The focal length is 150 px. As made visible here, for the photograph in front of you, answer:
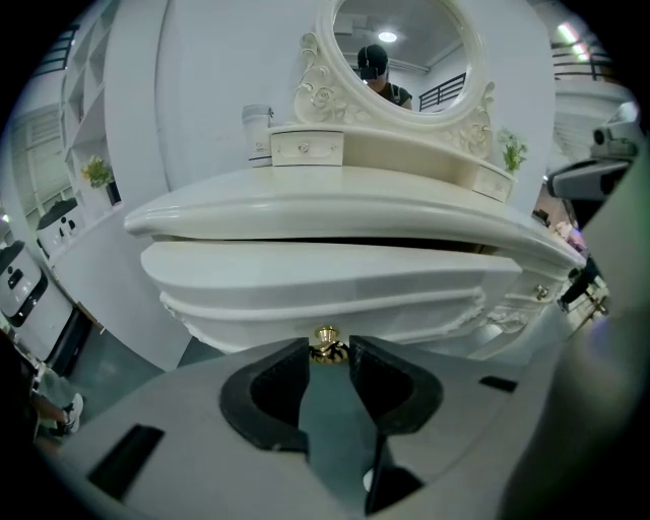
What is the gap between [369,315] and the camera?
10.5cm

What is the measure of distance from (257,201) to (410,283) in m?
0.119

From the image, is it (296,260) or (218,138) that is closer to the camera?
(296,260)

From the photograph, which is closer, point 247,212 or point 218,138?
point 247,212

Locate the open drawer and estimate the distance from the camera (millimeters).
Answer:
(304,280), 94 millimeters

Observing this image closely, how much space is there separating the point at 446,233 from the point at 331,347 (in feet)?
0.439

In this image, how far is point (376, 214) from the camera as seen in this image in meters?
0.097

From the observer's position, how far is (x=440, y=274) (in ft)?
0.323

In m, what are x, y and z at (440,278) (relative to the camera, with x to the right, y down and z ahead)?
(0.086, 0.014, 0.100)

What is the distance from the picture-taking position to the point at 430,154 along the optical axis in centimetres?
32.8

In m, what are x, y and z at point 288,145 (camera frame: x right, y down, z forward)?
(-0.087, -0.264, 0.297)

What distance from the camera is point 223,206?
0.092 m

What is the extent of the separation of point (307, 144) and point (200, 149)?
485mm

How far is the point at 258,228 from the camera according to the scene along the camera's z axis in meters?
0.099

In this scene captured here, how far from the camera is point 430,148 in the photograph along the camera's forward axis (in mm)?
290

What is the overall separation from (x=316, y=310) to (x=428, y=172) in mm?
528

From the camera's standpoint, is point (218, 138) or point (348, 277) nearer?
point (348, 277)

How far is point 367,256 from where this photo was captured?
4.02 inches
